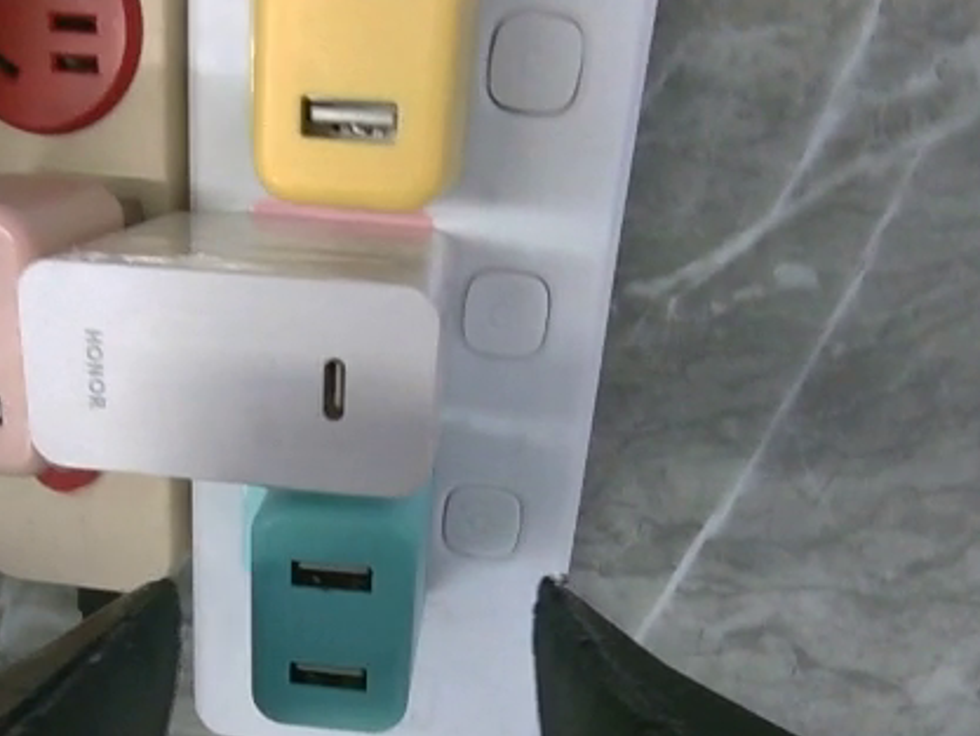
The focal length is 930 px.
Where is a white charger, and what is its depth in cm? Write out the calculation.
Pixel: (243, 349)
Edges: (21, 334), (441, 363)
Size in the image = sqrt((441 - 21)**2 + (363 - 334)**2) = 421 px
Actual size ~ 5.5 cm
Distance from the camera = focal length * actual size / size in the image = 930 * 5.5 / 421 = 12.1 cm
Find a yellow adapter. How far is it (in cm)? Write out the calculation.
Pixel: (363, 19)
Edges: (254, 71), (471, 71)
Size in the image = 471 - 254 = 217 px
Actual size ~ 2.8 cm
Distance from the camera = focal length * actual size / size in the image = 930 * 2.8 / 217 = 12.0 cm
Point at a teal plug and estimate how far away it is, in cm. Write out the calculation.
Pixel: (337, 560)
Edges: (252, 610), (421, 610)
Size in the image = 421 - 252 = 169 px
Actual size ~ 2.6 cm
Distance from the camera = focal length * actual size / size in the image = 930 * 2.6 / 169 = 14.3 cm
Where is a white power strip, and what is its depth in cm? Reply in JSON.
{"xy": [532, 215], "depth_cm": 16.1}
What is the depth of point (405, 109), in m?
0.116
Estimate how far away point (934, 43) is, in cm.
17.0
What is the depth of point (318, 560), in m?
0.140
